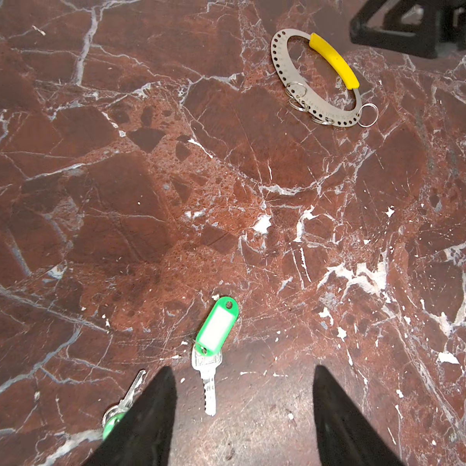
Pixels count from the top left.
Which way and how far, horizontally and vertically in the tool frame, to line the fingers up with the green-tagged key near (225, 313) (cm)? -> left by 1.3 centimetres / down by 7.0 centimetres
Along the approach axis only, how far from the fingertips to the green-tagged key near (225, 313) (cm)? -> approx. 10.9 centimetres
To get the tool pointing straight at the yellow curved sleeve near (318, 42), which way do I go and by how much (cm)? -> right by 9.5 centimetres / up by 13.7 centimetres
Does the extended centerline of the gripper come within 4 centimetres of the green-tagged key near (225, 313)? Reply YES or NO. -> NO
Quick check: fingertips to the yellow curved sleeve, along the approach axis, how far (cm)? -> approx. 31.4 centimetres
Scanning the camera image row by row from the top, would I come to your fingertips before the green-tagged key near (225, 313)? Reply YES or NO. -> NO
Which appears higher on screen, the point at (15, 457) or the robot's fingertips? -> the robot's fingertips
